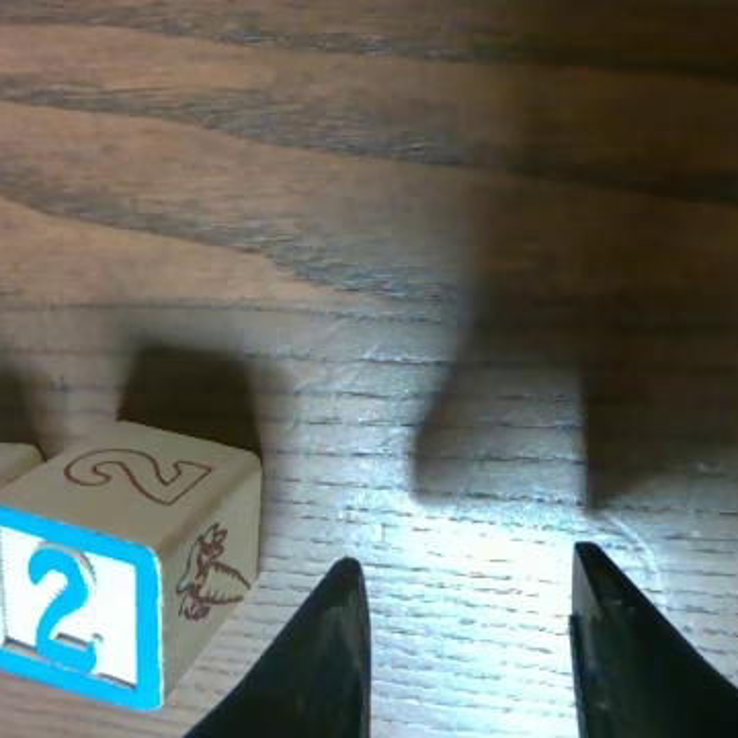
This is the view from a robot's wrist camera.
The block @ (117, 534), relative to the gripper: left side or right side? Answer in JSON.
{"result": "left"}
